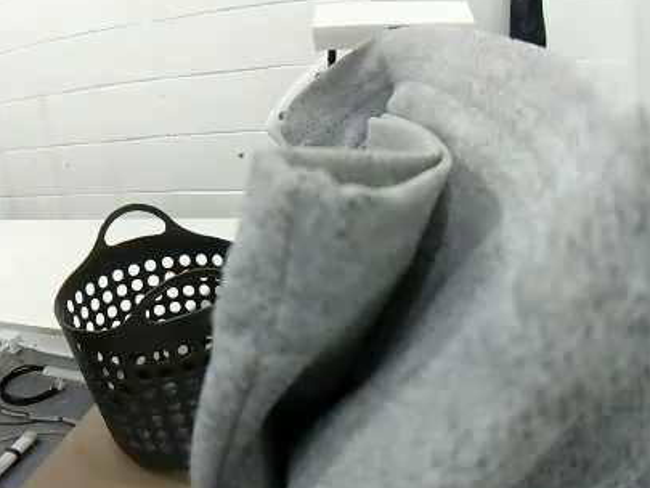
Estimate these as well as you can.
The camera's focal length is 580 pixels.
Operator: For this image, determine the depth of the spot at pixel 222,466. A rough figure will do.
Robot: 0.07 meters.
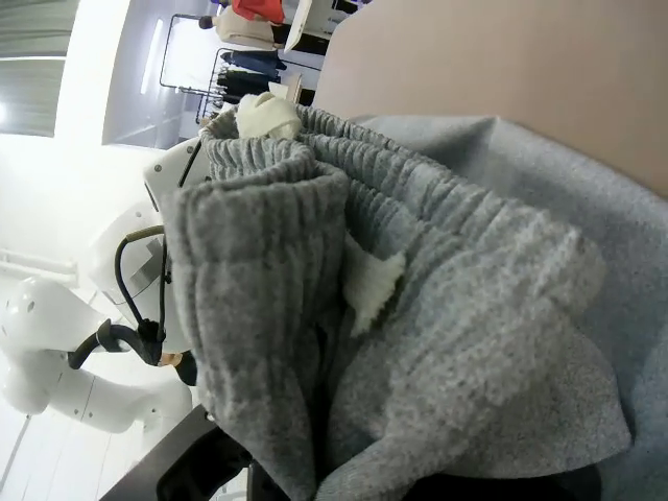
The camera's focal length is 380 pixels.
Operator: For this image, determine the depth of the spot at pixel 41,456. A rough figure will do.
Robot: 2.22 meters.
